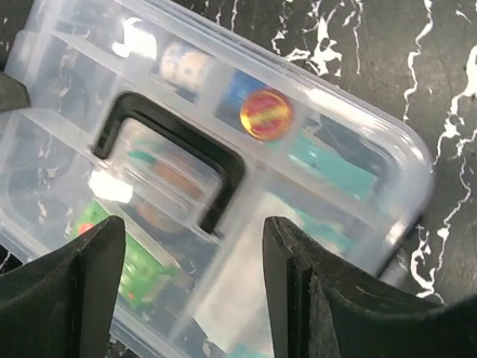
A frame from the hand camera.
Left of the end effector or right of it, where's the dark handle seen at (132, 106)?
=> left
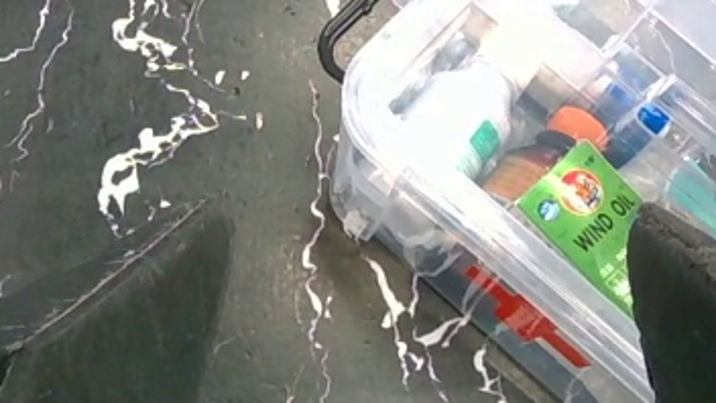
Left of the end effector or right of it, where's the dark handle seen at (361, 7)?
=> left
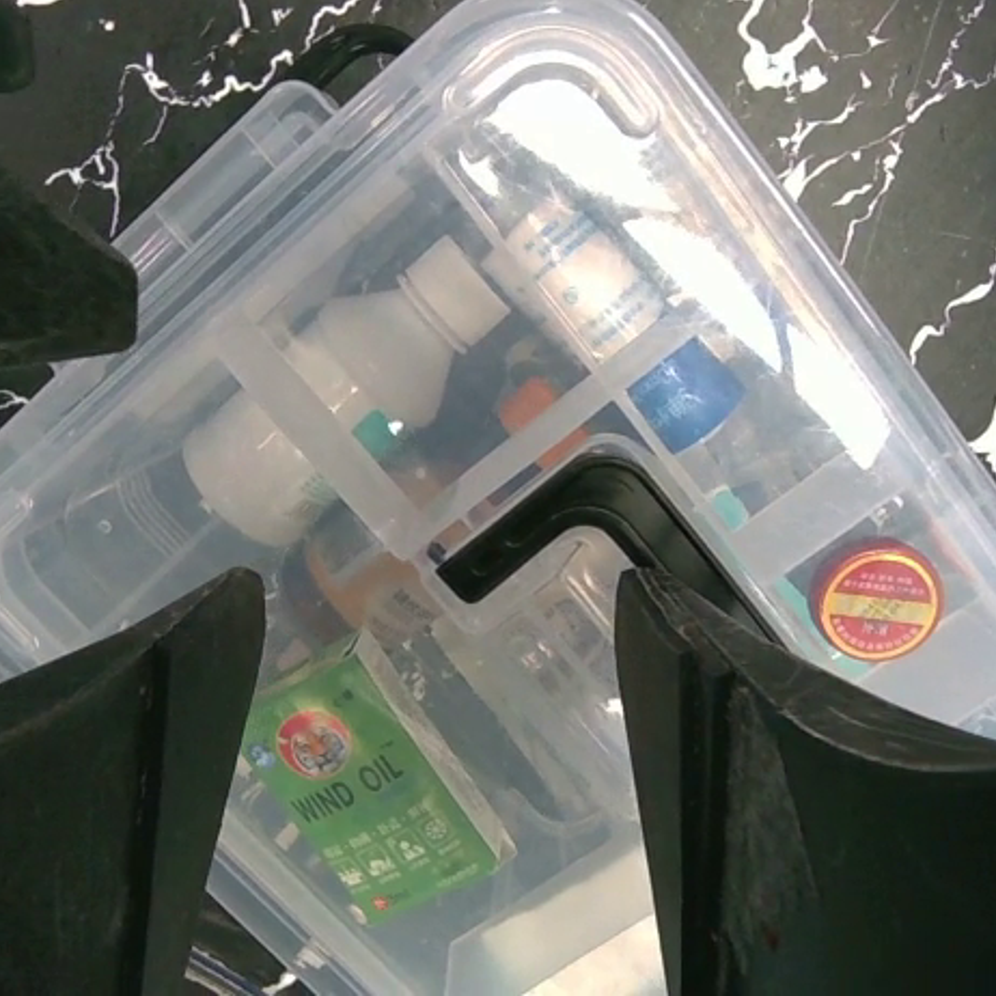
Left of the end effector or right of it, where's the green packet seen at (341, 747)?
=> left
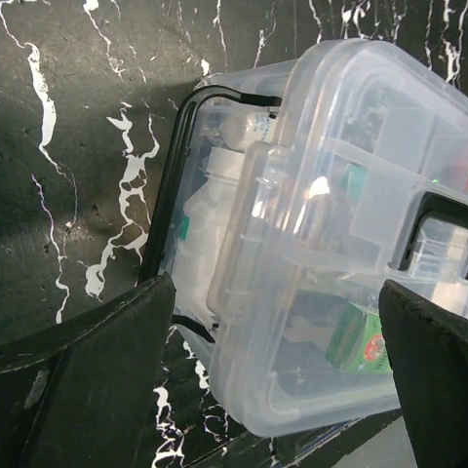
Left of the end effector or right of it, where's the dark handle seen at (438, 207)?
=> right
